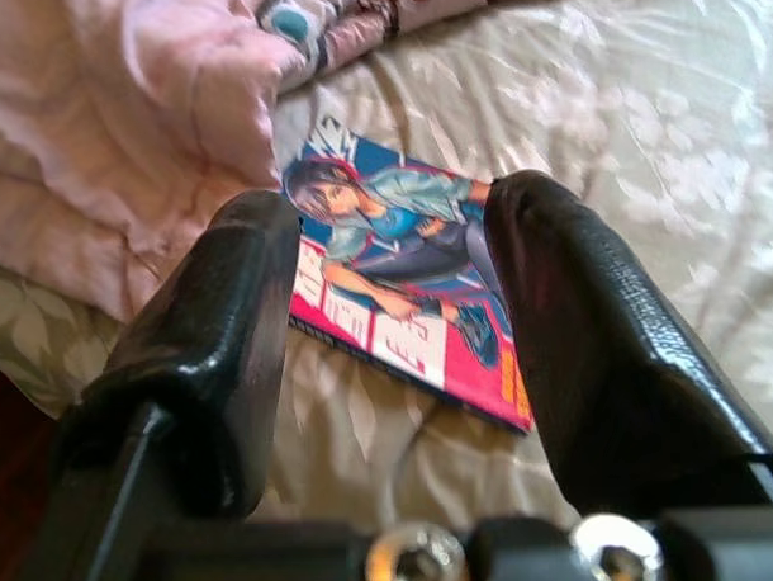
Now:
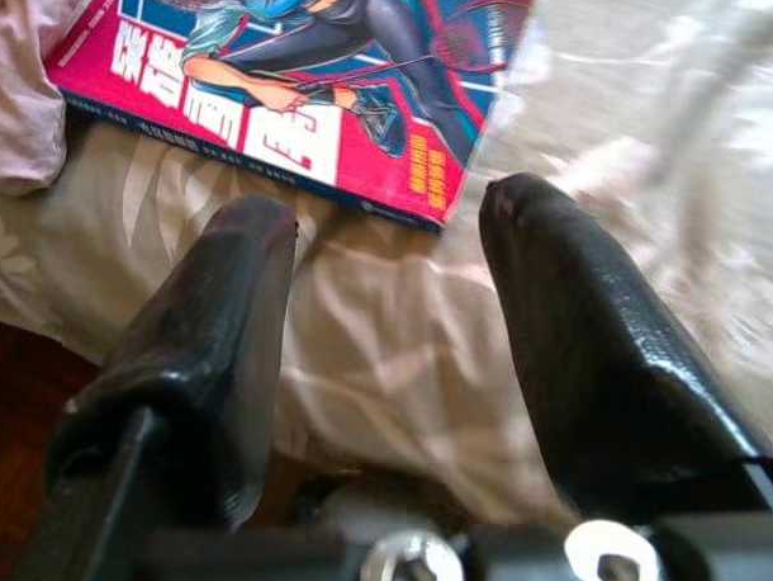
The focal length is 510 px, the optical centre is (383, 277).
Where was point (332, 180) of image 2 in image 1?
[441, 384]
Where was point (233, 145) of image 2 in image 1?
[363, 345]
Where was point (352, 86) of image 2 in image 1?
[456, 304]
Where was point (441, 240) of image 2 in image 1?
[522, 441]
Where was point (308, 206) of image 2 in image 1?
[416, 398]
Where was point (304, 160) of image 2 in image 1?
[419, 364]
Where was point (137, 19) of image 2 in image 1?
hidden
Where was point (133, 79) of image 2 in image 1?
hidden
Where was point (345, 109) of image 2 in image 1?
[450, 322]
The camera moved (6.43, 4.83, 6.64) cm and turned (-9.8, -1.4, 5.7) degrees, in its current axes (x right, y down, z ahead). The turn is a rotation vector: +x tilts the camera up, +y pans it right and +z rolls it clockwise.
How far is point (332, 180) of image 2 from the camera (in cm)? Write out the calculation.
Same point in image 1: (441, 384)
Lens distortion: small
With the camera's turn undone = (441, 384) rotated by (9.8, 1.4, -5.7) degrees = (458, 289)
Parallax in x = 458 - 332 = 126 px
Pixels from centre = 458 - 383 = 75 px
Depth = (focal length * move right - pixels from centre * move ahead) / parallax = (510 * 6.43 - 75 * 6.64) / 126 = (3279.3 - 498) / 126 = 2781.3 / 126 = 22.1 cm
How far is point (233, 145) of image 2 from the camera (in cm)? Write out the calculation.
Same point in image 1: (363, 345)
Lens distortion: small
With the camera's turn undone = (363, 345) rotated by (9.8, 1.4, -5.7) degrees = (378, 259)
Parallax in x = 378 - 233 = 145 px
Pixels from centre = 378 - 383 = -5 px
Depth = (focal length * move right - pixels from centre * move ahead) / parallax = (510 * 6.43 - (-5) * 6.64) / 145 = (3279.3 - (-33.2)) / 145 = 3312.5 / 145 = 22.8 cm
